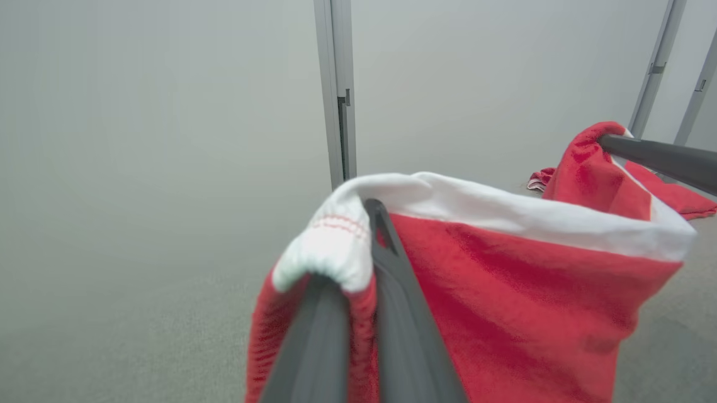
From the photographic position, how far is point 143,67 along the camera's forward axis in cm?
48.2

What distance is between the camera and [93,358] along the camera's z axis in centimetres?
26.5

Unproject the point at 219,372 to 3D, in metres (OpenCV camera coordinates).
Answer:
(-0.106, 0.131, 0.246)

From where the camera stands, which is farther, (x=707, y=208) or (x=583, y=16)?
(x=583, y=16)

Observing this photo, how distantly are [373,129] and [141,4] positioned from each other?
1.471 feet

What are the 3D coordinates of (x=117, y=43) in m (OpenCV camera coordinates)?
(-0.360, -0.238, 0.455)

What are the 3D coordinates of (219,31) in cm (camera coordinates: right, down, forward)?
(-22.4, -27.7, 49.3)

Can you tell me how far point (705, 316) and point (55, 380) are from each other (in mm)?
550

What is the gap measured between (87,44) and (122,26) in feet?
0.185

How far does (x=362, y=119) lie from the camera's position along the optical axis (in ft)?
2.180

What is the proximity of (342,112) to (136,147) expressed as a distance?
37.6 cm

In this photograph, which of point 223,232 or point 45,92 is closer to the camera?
point 45,92

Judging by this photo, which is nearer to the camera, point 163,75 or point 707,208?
point 707,208

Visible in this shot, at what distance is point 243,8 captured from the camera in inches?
19.28

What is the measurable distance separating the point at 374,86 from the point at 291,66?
0.574 ft

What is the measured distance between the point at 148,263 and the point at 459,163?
75.2cm

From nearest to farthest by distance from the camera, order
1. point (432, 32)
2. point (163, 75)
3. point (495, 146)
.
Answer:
point (163, 75) < point (432, 32) < point (495, 146)

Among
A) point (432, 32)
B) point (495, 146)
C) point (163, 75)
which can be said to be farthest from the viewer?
point (495, 146)

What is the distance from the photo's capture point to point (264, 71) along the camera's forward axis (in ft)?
1.792

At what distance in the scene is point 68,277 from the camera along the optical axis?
596 mm

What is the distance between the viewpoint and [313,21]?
53.5 cm

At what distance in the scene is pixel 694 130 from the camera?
0.950m

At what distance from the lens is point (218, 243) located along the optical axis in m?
0.671
